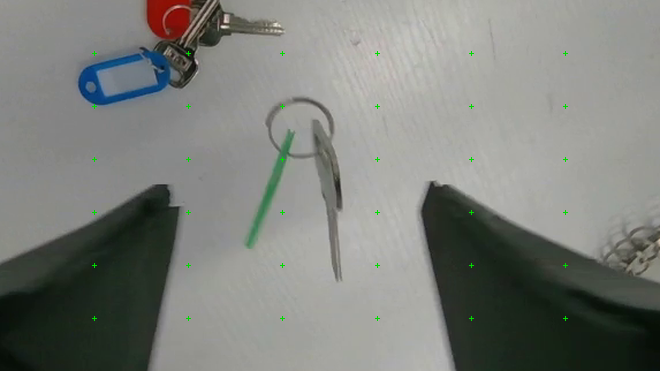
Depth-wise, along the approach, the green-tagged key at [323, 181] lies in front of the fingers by 8.2 cm.
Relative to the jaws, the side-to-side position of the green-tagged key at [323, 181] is 0.9 cm to the right.
